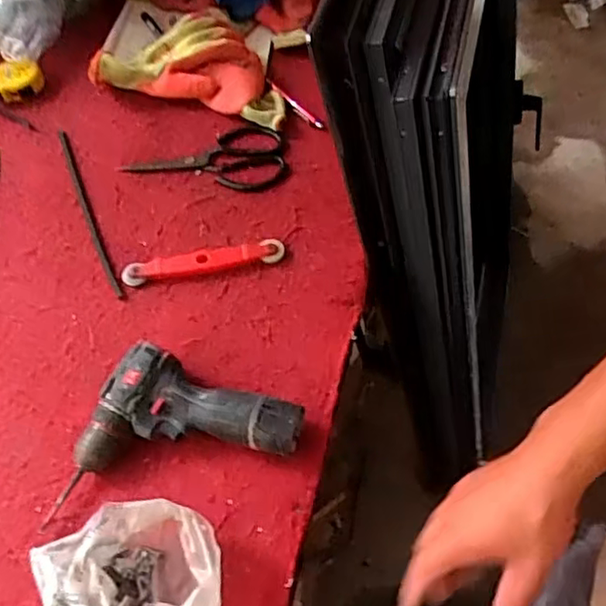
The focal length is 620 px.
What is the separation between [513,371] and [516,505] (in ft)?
5.26

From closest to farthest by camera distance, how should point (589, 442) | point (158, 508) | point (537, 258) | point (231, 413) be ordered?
point (589, 442) → point (158, 508) → point (231, 413) → point (537, 258)

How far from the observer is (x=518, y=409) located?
203.2 cm

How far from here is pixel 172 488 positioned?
0.63m

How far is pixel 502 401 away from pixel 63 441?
5.439 ft

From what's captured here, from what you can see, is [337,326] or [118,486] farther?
[337,326]

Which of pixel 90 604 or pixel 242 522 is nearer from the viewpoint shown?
pixel 90 604

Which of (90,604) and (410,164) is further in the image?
(410,164)

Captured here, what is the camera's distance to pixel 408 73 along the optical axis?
544mm

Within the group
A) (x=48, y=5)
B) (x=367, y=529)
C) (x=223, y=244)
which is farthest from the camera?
(x=367, y=529)

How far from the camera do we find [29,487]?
25.28 inches

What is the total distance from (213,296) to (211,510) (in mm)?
247

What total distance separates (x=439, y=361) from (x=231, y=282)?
0.41 meters

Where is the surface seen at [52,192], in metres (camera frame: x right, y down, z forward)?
(-0.349, -0.154, 0.864)

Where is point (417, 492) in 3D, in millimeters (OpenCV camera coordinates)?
(272, 450, 1474)

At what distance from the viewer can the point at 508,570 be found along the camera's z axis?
500mm

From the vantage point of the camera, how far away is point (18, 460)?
658 mm

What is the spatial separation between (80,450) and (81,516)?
6.5 cm

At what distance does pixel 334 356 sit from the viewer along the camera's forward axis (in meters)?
0.70

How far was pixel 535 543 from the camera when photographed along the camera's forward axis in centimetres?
48.5

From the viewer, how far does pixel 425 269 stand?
0.83 m

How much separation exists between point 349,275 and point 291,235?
97 millimetres

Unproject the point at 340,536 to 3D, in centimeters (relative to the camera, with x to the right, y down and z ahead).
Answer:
(8.4, 51.3, 136.8)
